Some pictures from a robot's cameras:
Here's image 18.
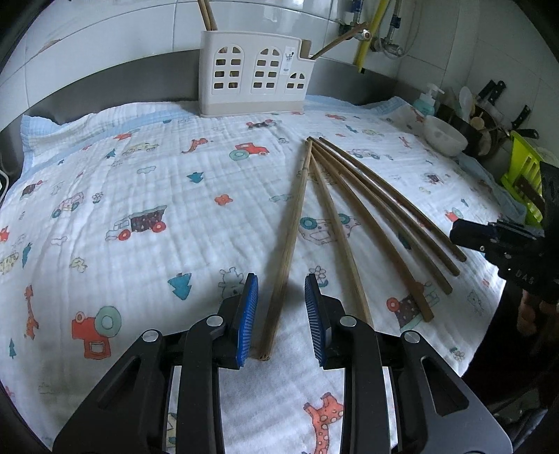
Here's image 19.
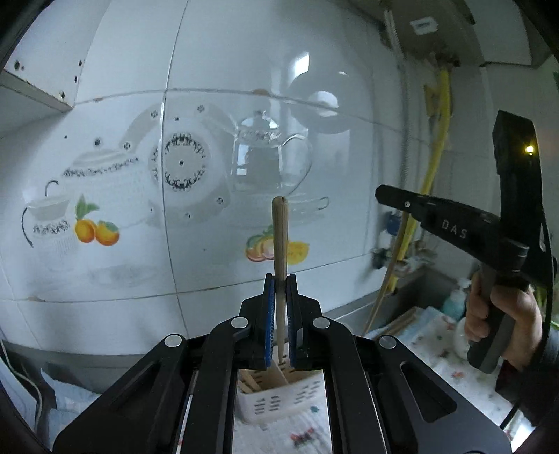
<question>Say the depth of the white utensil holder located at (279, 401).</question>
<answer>22.3 cm</answer>
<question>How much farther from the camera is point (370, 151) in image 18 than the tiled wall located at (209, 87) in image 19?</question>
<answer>8.3 cm</answer>
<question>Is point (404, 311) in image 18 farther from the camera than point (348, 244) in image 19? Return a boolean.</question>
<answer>False</answer>
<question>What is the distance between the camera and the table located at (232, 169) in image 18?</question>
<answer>20.4 cm</answer>
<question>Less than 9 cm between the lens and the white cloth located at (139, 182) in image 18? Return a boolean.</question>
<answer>False</answer>
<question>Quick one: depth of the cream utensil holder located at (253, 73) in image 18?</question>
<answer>26.6 cm</answer>
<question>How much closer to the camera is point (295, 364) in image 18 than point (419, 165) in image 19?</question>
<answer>32.7 cm</answer>
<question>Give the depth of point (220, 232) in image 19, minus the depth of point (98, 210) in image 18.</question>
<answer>11.6 cm</answer>
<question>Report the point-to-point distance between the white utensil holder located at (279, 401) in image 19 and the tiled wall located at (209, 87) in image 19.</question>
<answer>41.1 cm</answer>
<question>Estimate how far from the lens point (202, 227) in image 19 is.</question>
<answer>24.6 cm</answer>
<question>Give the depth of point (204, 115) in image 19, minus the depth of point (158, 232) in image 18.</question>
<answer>7.0 cm</answer>
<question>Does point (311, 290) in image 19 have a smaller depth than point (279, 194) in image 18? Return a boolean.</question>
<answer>False</answer>
